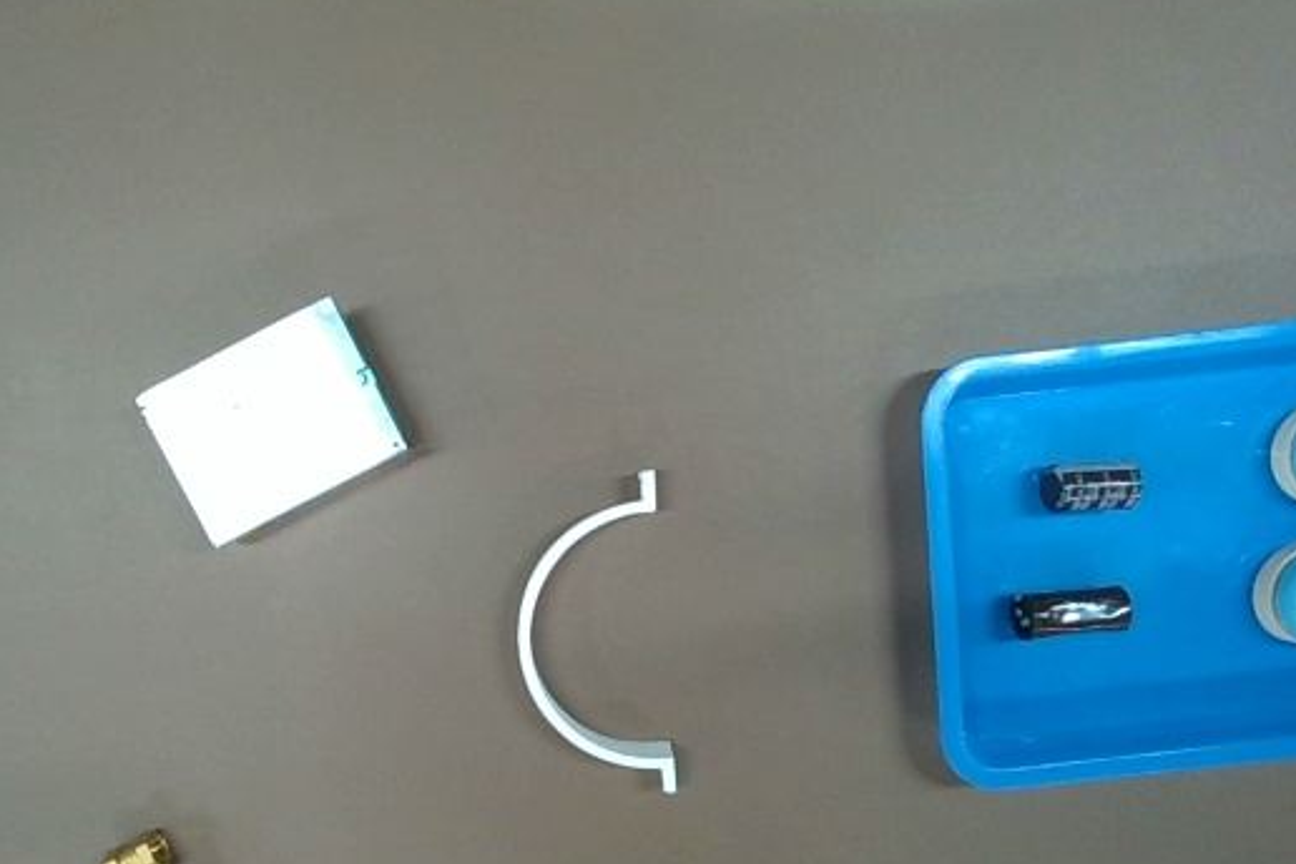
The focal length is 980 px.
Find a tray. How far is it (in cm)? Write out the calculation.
Pixel: (1189, 689)
Opposite edges: (1118, 342), (1145, 773)
Size in the image = sqrt((1145 - 1118)^2 + (773 - 342)^2) = 432 px
True size ≈ 26.2 cm
Depth = focal length * true size / size in the image = 980 * 26.2 / 432 = 59.4 cm
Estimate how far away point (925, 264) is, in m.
0.592
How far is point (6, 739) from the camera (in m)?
0.632
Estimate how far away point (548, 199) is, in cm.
59.0
